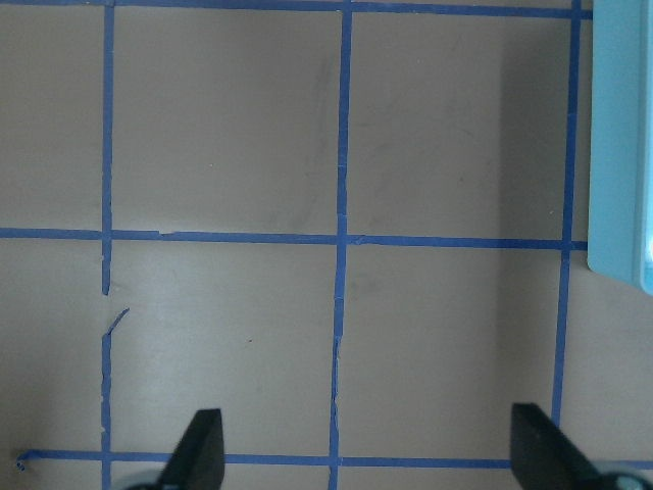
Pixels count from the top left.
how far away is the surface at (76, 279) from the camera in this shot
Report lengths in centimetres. ~50.0 centimetres
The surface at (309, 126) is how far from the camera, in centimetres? ~49.3 centimetres
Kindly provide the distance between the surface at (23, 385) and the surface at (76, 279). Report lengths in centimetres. ~13.0 centimetres
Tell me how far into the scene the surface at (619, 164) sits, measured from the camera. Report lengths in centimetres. ~43.7 centimetres
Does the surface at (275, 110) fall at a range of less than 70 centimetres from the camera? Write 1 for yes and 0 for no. 1
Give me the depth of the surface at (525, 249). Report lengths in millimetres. ~503 millimetres
